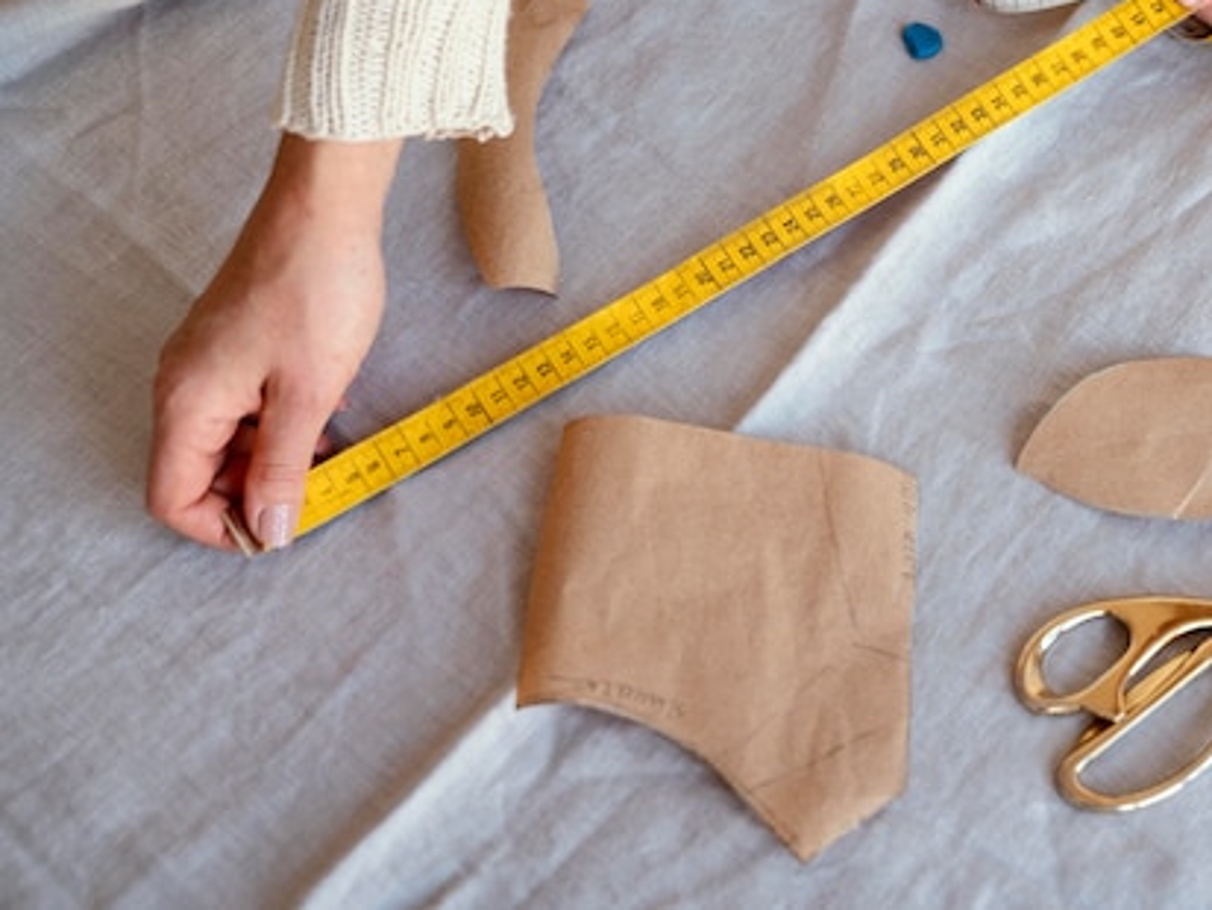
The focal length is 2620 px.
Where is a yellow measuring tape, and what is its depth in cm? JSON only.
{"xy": [755, 242], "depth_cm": 95.5}
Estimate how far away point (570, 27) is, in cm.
101.2
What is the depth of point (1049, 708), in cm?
85.8
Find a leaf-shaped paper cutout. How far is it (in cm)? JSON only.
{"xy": [1195, 435], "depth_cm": 91.0}
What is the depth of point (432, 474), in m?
0.909
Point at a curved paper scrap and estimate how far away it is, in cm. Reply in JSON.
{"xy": [735, 612], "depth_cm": 86.8}
